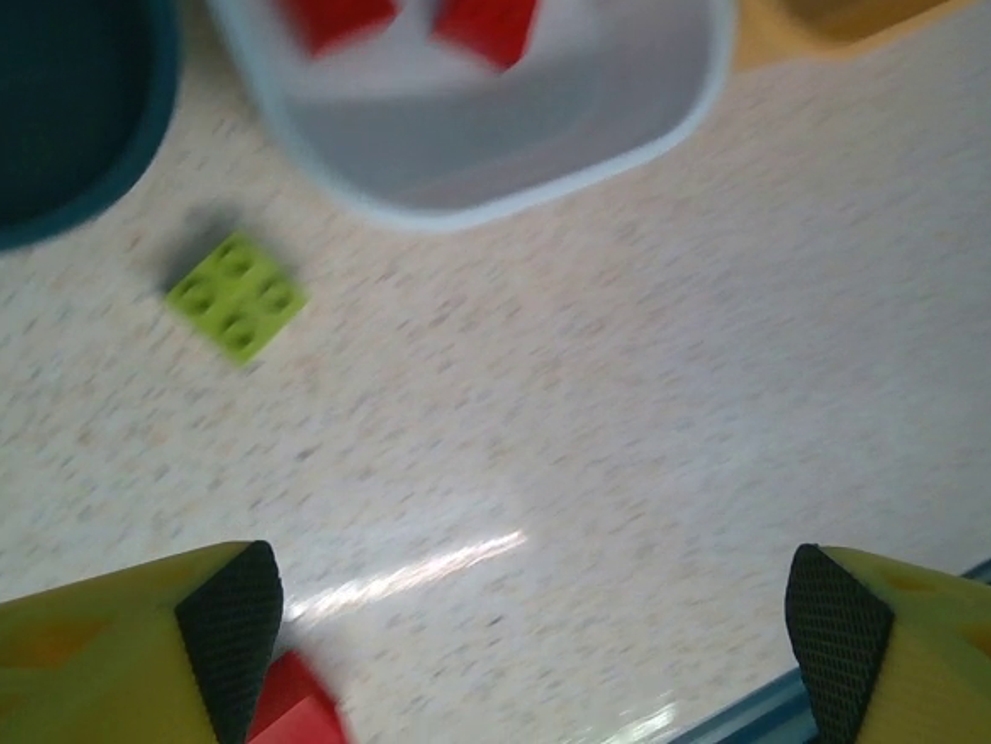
Prompt: Do we move right or left to line up with the green lego near (238, 293)? Tell me briefly.
Response: Left, that's it.

Prompt: Do we move right or left to line up with the red lego near (296, 715)? Tell me briefly.
Response: Left, that's it.

Prompt: Do we move right or left to line up with the dark teal dish near (50, 82)? Tell me briefly.
Response: Left, that's it.

Prompt: What is the distance between the camera and the dark teal dish near (50, 82)? Tell me briefly.
Response: 0.19 metres.

Prompt: How far forward is the red lego near (296, 715), measured from the fingertips along where the gripper points? Tell me briefly.
Response: The red lego near (296, 715): 0.07 metres.

Prompt: how far is the green lego near (238, 293) in front of gripper along the direction its pointing
Tell me briefly.
Response: About 0.12 metres.

